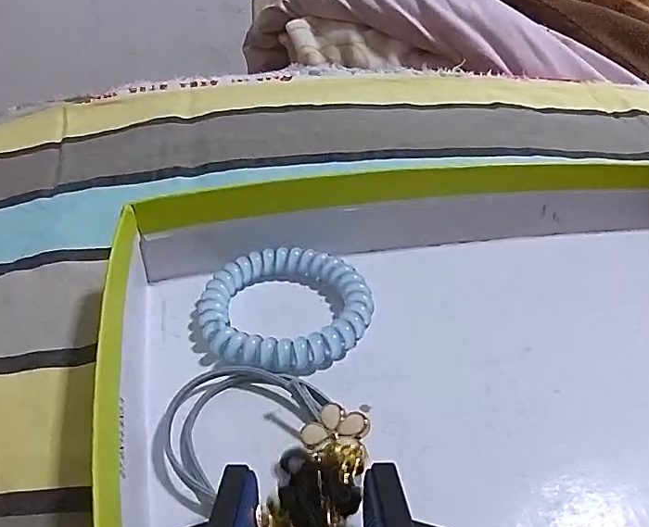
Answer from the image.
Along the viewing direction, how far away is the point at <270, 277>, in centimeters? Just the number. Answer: 19.5
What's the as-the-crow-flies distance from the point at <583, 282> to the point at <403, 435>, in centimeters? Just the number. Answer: 10.2
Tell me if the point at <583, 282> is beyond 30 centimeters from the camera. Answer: No.
